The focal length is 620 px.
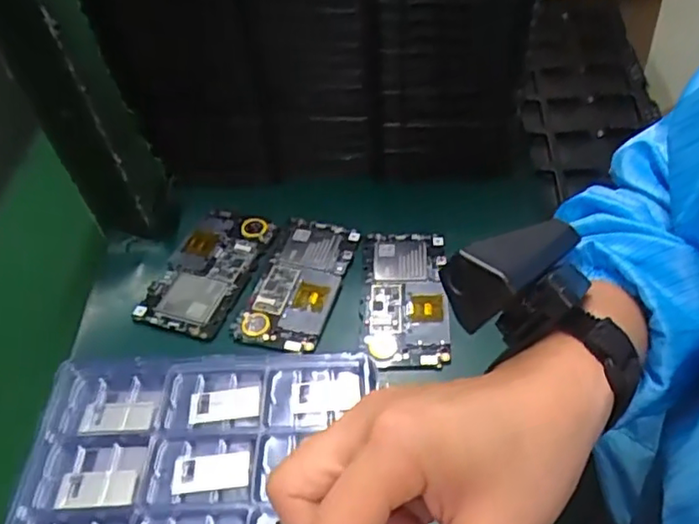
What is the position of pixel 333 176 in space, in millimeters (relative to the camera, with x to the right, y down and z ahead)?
(-14, -79, 585)

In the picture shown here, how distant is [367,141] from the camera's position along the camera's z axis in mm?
546

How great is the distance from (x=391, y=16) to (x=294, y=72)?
94mm

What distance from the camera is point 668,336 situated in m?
0.26

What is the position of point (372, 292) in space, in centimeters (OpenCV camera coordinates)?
(1.8, 2.4, 47.7)

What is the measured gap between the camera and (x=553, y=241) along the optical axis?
26.4 centimetres

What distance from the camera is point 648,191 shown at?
325 mm

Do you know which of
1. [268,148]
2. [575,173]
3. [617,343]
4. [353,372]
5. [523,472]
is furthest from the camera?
[575,173]

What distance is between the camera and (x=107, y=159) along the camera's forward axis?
1.491 feet

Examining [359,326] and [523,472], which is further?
[359,326]

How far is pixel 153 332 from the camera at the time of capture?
463mm

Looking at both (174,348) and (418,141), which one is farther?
(418,141)

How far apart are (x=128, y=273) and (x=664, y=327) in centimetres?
41.0

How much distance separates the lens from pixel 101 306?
19.07 inches

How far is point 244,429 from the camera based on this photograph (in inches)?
15.22

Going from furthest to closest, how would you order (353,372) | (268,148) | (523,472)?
(268,148), (353,372), (523,472)

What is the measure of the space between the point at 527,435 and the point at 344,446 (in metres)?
0.06

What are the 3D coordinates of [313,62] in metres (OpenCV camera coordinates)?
(-0.027, -0.155, 0.496)

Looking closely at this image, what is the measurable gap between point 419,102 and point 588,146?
478 mm

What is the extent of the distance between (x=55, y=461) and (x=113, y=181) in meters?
0.20

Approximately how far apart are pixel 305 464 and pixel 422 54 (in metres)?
0.34

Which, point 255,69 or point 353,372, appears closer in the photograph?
point 353,372

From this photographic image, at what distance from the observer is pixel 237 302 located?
0.48m
